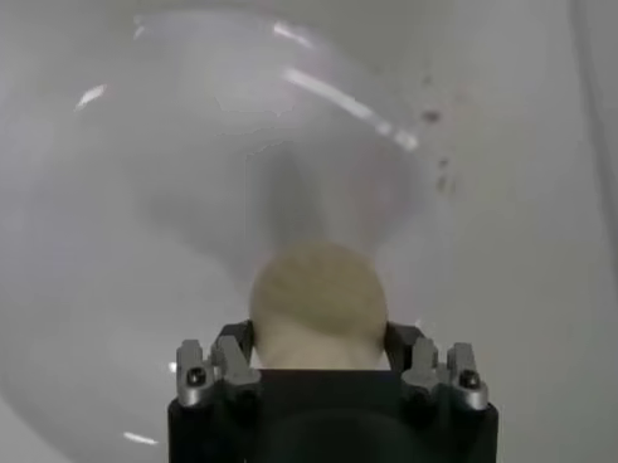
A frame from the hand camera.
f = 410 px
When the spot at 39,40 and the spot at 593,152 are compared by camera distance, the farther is the spot at 593,152.
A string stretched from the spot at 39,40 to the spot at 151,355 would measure 0.227 metres.
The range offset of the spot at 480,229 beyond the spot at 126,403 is 0.057 metres.
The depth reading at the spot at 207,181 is 0.287 metres.
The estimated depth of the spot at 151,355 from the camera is 0.271 metres.
